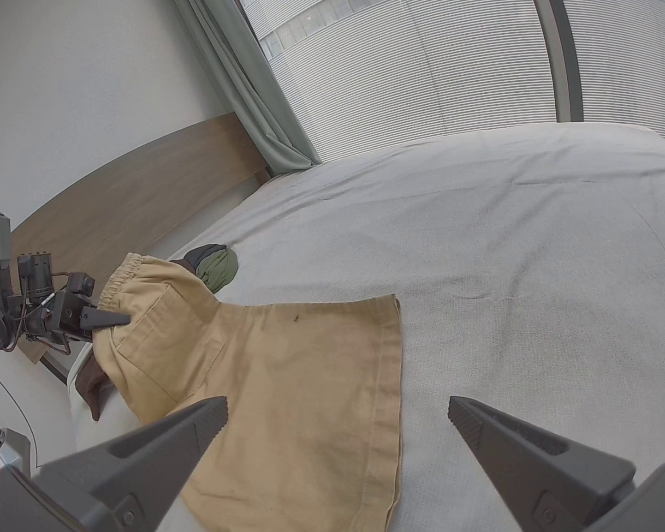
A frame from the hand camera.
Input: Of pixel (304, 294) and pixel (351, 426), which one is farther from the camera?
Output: Farther: pixel (304, 294)
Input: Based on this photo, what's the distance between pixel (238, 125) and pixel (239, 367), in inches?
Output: About 56 inches, straight-line.
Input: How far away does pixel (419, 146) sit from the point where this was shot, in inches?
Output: I'd say 34 inches.
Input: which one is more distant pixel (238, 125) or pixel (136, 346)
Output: Pixel (238, 125) is the farther one.
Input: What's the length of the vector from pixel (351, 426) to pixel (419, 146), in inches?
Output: Estimated: 39 inches.
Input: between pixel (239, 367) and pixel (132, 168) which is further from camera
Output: I think pixel (132, 168).
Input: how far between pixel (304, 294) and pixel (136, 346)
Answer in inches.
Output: Just about 9 inches.
